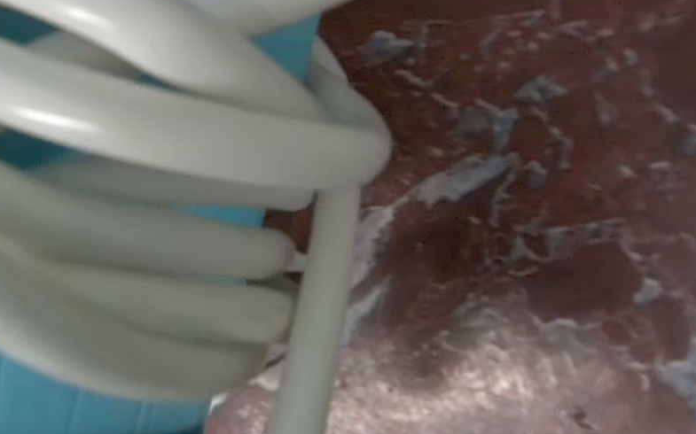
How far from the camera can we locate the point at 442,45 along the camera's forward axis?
5.20 inches

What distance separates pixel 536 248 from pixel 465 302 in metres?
0.02

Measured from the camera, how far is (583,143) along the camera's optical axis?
0.13m

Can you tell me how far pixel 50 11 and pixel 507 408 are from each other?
12.9 cm

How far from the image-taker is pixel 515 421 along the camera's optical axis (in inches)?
5.91

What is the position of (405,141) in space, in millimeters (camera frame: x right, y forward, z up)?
(12, 140, 17)

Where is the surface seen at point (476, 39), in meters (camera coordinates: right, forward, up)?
(0.026, 0.130, 0.036)

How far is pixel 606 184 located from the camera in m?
0.13

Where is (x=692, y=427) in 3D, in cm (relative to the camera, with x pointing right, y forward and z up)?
(6.7, 13.9, -3.7)

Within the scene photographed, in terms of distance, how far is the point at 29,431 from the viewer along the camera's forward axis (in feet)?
0.31

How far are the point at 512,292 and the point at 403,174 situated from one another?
0.03 m

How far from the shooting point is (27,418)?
93 mm

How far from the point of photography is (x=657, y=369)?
0.14 meters

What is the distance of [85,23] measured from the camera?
5.6cm

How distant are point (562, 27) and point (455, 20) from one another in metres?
0.02

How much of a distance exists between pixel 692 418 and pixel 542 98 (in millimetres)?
66

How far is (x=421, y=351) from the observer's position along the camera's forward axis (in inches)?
6.01
